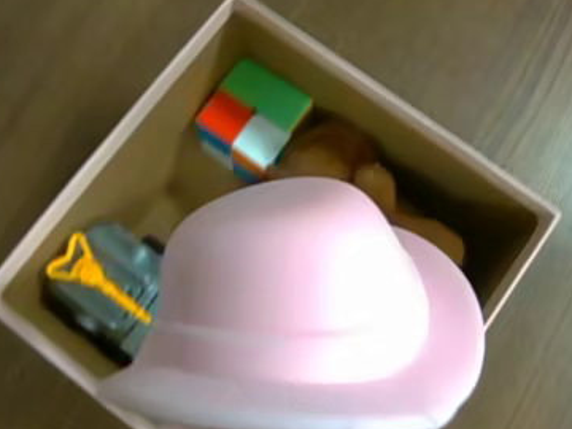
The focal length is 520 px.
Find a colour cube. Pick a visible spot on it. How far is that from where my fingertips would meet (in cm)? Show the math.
Where the fingertips would meet: at (280, 423), depth ≈ 9.5 cm
Colour cube: at (258, 107), depth ≈ 28.8 cm
Ahead = object depth - fingertip depth = 28.8 - 9.5 = 19.3 cm
Right of the fingertips ≈ -1.4 cm
Down from the fingertips ≈ -10.8 cm
Distance = sqrt(ahead^2 + right^2 + down^2) = sqrt(19.3^2 + (-1.4)^2 + (-10.8)^2) = 22.2 cm
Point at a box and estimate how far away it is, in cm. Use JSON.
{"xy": [148, 178], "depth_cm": 29.8}
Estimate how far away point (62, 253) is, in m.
0.256
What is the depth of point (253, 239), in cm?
7.7
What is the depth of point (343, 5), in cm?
36.1
